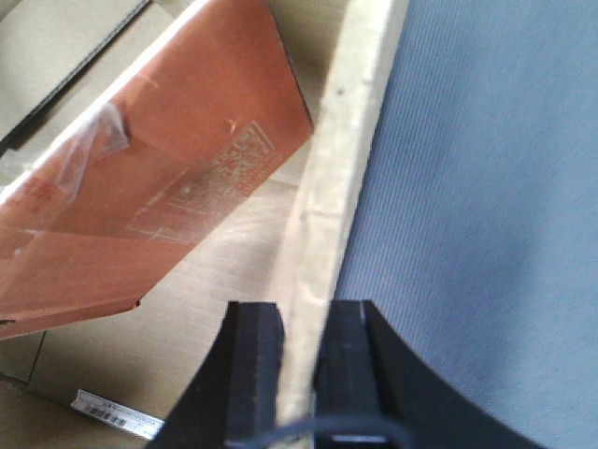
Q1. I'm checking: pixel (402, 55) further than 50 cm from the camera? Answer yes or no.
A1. no

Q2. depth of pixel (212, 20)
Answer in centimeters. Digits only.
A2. 13.3

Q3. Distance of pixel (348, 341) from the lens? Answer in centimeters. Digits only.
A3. 9.8

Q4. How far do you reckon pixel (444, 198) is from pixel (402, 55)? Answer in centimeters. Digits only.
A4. 10.0

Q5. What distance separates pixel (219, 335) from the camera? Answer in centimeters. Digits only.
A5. 10.2

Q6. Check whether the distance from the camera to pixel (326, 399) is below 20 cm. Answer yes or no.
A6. yes

